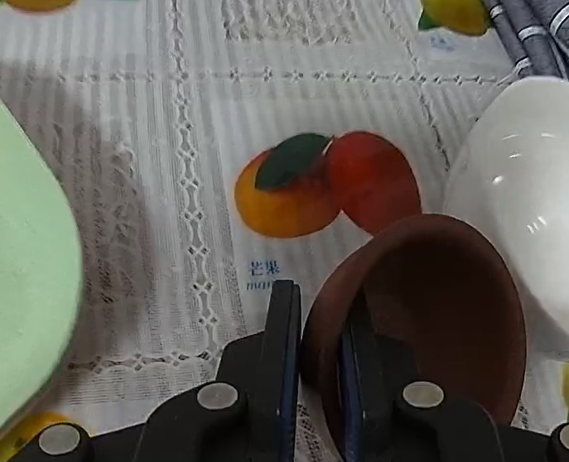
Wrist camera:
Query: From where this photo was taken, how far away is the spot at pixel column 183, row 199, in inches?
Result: 7.6 in
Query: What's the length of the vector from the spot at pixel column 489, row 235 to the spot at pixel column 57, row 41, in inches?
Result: 7.8 in
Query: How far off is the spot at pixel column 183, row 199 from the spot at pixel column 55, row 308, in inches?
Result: 2.8 in
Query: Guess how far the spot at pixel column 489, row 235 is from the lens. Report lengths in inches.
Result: 6.2 in
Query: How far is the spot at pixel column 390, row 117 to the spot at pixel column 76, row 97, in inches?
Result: 5.7 in
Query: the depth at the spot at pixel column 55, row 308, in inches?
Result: 5.5 in
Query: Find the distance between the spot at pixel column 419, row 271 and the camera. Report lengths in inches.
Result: 5.2 in
